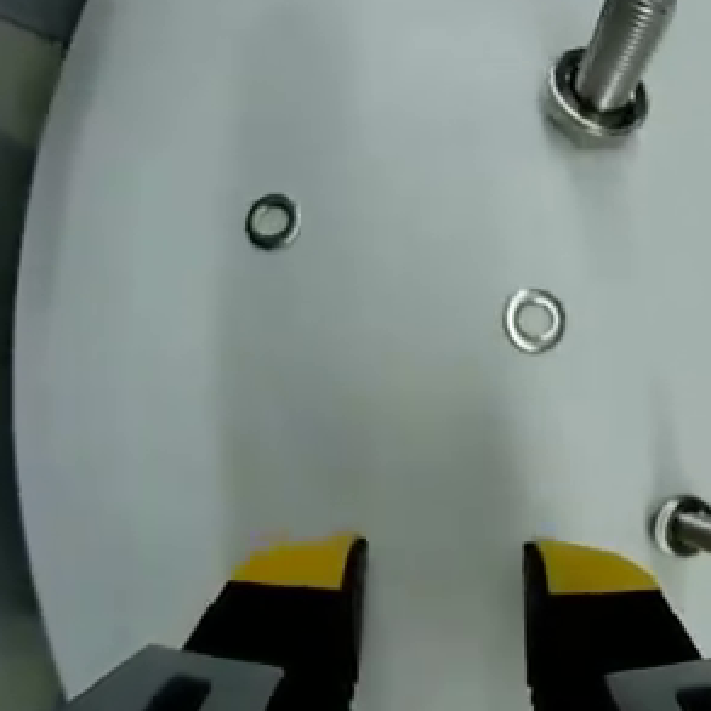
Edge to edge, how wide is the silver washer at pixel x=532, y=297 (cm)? 1.9
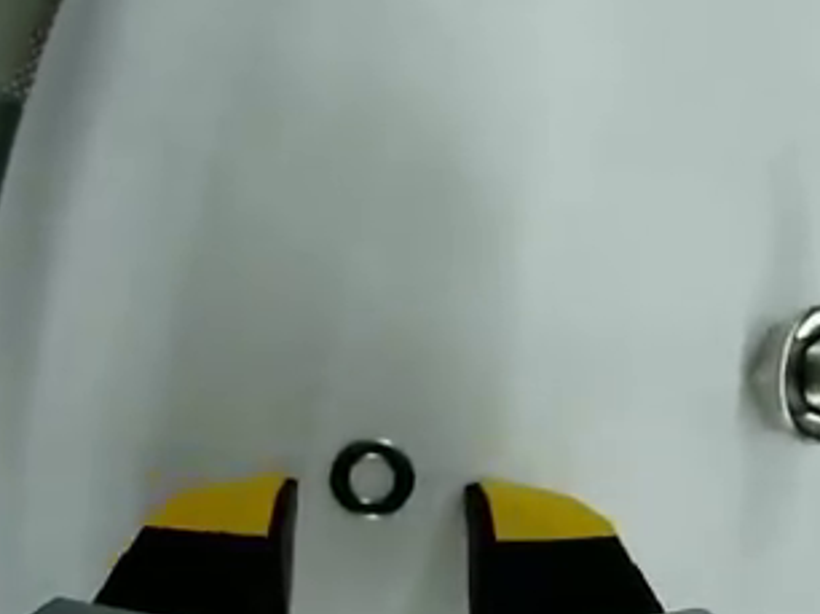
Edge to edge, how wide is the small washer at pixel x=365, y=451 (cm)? 1.9
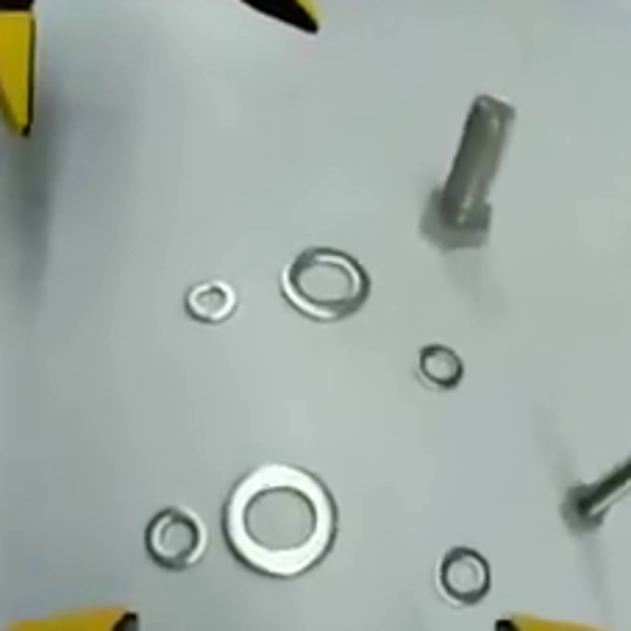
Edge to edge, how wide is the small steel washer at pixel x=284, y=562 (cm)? 3.6
